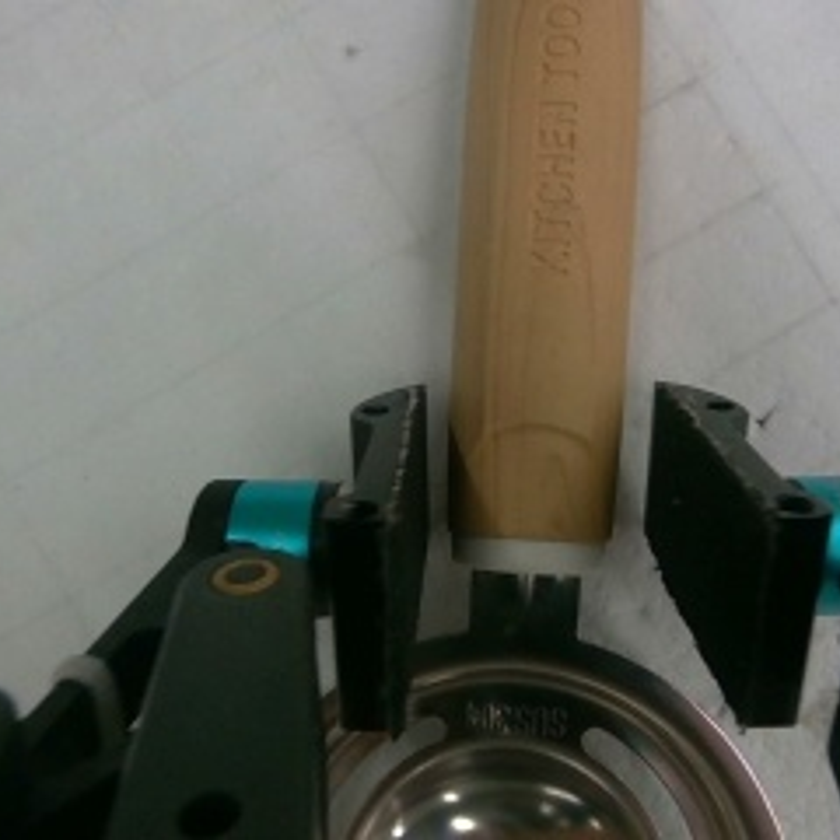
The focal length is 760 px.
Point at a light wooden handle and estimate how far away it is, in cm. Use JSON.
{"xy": [558, 47], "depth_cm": 9.5}
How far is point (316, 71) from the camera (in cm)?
11.3
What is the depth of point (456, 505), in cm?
8.7
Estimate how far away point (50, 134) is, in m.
0.113
